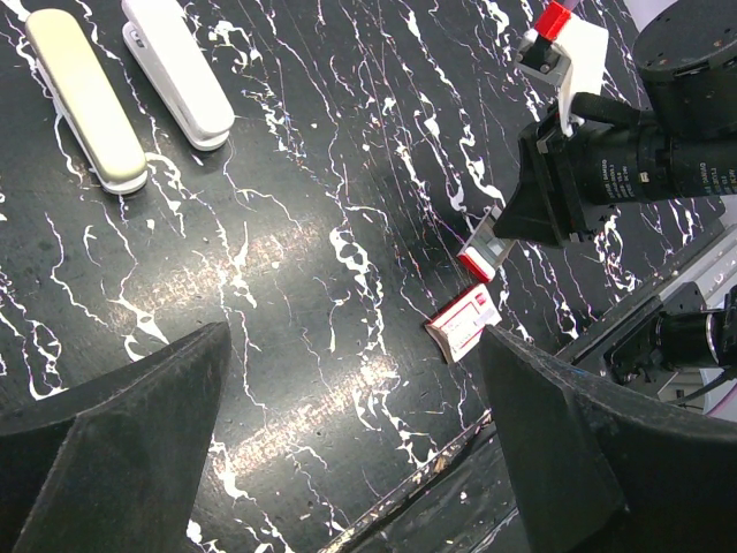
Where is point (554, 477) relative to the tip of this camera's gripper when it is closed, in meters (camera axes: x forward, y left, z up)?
(-0.055, -0.043, -0.023)

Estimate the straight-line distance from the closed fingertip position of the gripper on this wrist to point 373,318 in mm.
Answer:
219

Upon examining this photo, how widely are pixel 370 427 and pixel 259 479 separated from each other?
0.295ft

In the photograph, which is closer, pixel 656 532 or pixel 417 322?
pixel 656 532

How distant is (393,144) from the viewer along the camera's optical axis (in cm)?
40.9

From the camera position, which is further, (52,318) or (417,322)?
(417,322)

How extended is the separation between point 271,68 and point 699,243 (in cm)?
58.1

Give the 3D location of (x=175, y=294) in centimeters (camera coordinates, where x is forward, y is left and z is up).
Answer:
(30.8, 12.6, -1.0)

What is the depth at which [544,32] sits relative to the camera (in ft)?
0.947

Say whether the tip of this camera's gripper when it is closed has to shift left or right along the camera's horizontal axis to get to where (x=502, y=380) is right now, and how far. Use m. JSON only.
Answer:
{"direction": "right", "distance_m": 0.042}

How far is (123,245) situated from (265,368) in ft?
0.416

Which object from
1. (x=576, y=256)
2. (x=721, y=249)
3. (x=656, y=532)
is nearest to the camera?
(x=656, y=532)

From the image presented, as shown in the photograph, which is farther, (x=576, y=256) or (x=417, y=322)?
(x=576, y=256)

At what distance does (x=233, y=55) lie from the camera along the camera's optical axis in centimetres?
36.0

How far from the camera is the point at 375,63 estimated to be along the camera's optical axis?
0.418 m

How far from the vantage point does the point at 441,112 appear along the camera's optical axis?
44.1cm

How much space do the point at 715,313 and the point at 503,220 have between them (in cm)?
25.9

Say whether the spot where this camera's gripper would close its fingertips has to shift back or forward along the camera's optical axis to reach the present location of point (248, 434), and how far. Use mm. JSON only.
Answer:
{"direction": "forward", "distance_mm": 161}

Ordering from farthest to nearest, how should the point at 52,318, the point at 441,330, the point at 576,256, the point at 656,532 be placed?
the point at 576,256 → the point at 441,330 → the point at 52,318 → the point at 656,532

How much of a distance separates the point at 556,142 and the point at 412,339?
185 mm

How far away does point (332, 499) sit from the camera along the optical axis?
32.6cm

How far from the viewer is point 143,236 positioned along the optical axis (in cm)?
30.6

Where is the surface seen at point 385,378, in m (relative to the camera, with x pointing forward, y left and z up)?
(0.362, -0.020, -0.079)

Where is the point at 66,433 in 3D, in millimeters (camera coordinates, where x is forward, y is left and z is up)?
(66, 44, -23)

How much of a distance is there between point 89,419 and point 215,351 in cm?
6.4

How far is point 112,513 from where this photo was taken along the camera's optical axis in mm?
79

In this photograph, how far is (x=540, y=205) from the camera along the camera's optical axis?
0.361 m
